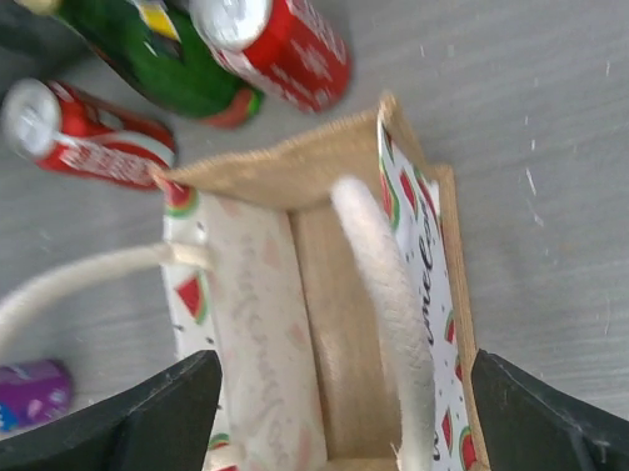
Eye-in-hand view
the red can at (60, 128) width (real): 6 cm.
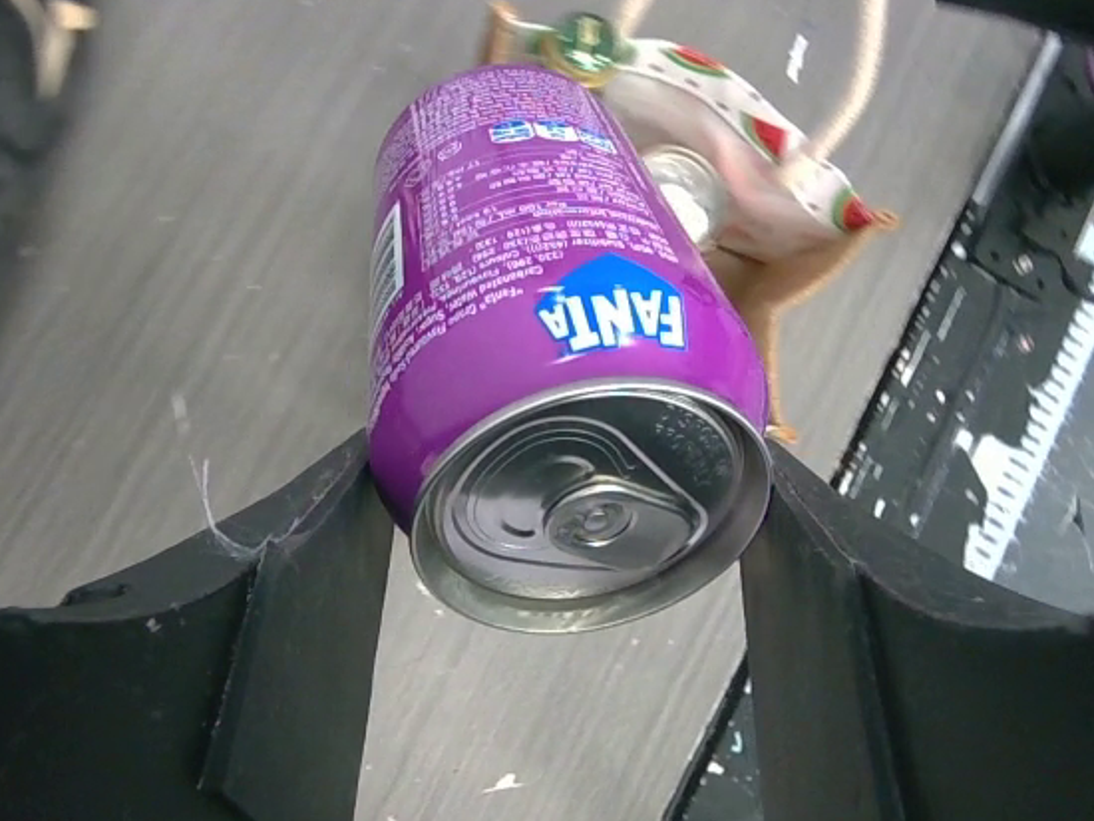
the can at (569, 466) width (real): 6 cm.
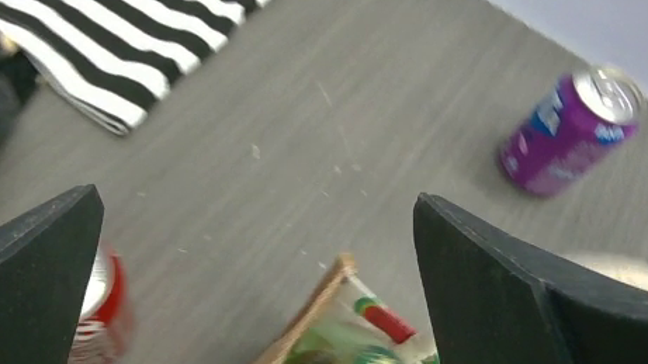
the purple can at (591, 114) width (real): 6 cm.
